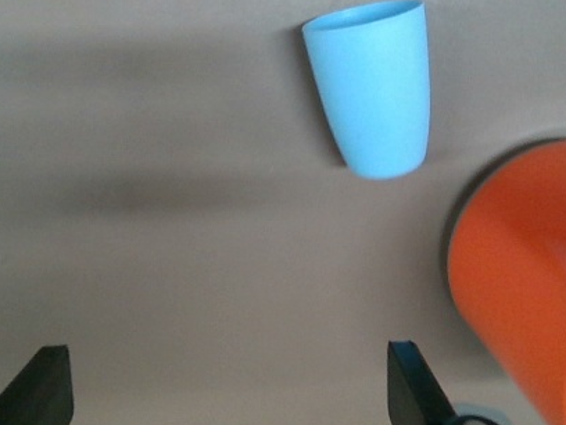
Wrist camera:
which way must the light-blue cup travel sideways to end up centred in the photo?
left
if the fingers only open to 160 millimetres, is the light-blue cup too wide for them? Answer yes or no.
no
